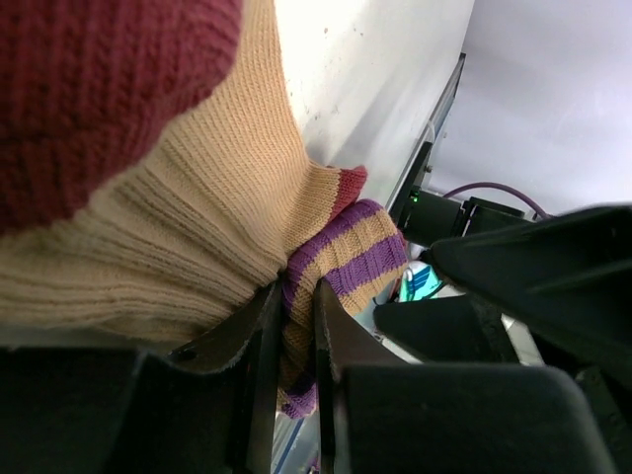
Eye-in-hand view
I need to know which is nearer the camera, the spot at pixel <264, 29> or the spot at pixel <592, 393>. Answer: the spot at pixel <264, 29>
I need to know which is nearer the camera, the spot at pixel <246, 447> or the spot at pixel <630, 207>. Answer: the spot at pixel <246, 447>
I need to know which is nearer the camera, the spot at pixel <269, 119> or the spot at pixel <570, 208>. Answer: the spot at pixel <269, 119>
Find the depth of the spot at pixel <450, 274>. Answer: ~0.137 metres
